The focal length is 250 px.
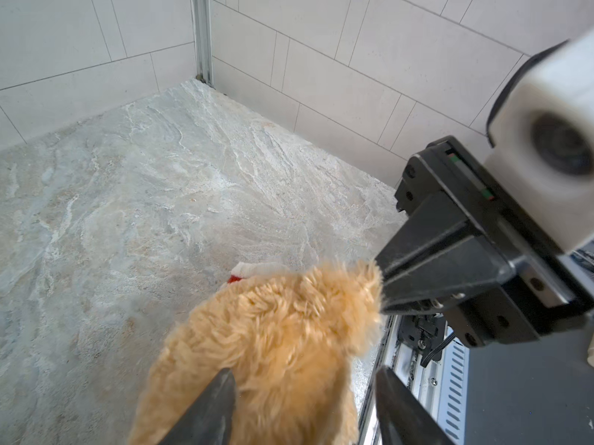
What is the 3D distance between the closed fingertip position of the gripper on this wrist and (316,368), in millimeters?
8

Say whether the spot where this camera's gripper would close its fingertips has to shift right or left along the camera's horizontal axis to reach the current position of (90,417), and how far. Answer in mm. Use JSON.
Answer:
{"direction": "left", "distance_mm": 228}

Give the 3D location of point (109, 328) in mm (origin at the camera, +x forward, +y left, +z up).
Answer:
(323, 242, -129)

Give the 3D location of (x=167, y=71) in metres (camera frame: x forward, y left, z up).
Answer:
(0.687, 0.340, 0.370)

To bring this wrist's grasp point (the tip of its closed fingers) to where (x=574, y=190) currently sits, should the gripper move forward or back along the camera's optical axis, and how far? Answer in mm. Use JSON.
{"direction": "back", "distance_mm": 21}

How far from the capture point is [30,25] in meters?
0.45

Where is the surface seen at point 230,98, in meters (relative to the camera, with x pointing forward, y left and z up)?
(0.726, 0.186, 0.325)

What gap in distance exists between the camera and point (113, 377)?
29.2 centimetres

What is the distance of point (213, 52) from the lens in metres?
0.74

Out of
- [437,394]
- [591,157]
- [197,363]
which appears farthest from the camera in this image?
[437,394]

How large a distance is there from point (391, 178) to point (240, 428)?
2.284ft

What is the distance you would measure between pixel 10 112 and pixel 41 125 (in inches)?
1.80

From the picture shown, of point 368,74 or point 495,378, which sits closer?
point 495,378

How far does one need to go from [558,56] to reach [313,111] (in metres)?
0.69

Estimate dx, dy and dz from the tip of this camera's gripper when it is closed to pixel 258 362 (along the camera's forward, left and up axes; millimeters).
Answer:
(7, 17, 3)

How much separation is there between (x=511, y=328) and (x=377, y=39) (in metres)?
0.59

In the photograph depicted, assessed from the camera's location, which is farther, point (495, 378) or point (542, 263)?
point (495, 378)

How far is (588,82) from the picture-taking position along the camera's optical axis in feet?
0.18

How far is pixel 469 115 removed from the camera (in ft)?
1.76

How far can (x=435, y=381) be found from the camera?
35.7cm

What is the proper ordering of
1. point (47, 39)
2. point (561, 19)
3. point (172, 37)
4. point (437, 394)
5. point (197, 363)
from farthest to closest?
1. point (172, 37)
2. point (47, 39)
3. point (561, 19)
4. point (437, 394)
5. point (197, 363)

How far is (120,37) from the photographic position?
56.5 cm

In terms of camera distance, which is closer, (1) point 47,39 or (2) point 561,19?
(2) point 561,19

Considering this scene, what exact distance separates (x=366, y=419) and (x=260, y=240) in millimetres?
302

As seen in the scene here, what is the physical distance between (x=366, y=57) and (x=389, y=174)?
0.887ft

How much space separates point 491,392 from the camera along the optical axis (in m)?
0.36

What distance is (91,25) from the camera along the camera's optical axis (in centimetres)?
51.5
